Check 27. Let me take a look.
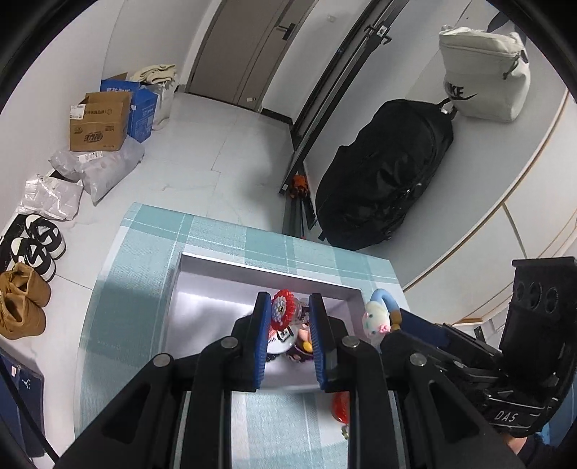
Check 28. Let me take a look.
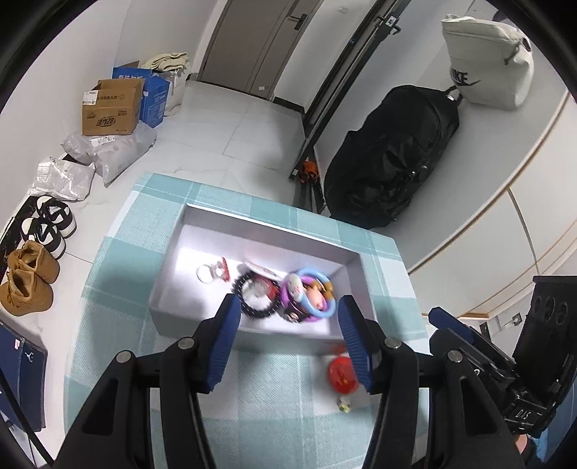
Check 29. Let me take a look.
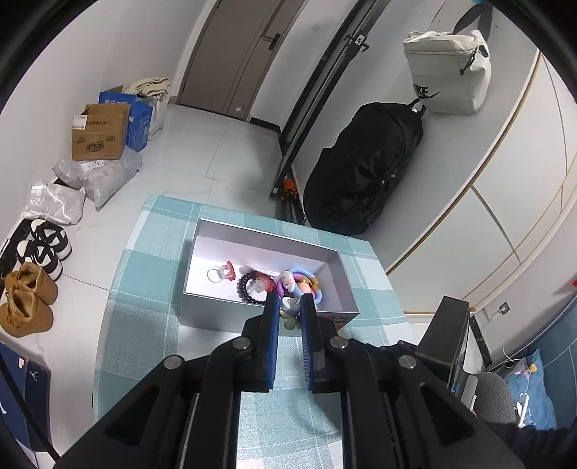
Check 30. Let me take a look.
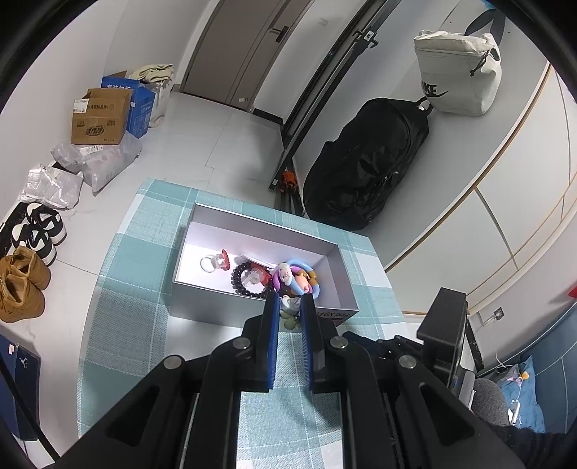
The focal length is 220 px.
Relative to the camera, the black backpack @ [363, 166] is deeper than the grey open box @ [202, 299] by 0.338m.
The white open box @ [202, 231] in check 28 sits 0.194m from the camera.
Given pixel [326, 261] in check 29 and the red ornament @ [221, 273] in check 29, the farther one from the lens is pixel [326, 261] in check 29.
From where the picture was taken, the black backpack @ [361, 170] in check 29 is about 0.514m away.
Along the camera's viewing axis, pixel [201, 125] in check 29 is 1.613m out.
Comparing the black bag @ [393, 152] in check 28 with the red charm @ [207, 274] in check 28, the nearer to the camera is the red charm.
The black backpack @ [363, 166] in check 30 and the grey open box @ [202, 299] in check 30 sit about 0.485m from each other.
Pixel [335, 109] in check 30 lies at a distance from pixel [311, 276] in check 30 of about 1.105m.
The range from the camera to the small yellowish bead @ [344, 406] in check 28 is 0.169m.
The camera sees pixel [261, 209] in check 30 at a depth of 0.355m.
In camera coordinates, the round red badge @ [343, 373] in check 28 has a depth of 0.190m.
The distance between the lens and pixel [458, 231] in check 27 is 0.371m.
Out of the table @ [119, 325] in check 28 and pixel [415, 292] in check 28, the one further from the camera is pixel [415, 292] in check 28.
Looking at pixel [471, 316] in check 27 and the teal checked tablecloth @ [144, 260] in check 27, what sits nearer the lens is the teal checked tablecloth @ [144, 260] in check 27.
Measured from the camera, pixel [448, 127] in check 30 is 0.402m away.
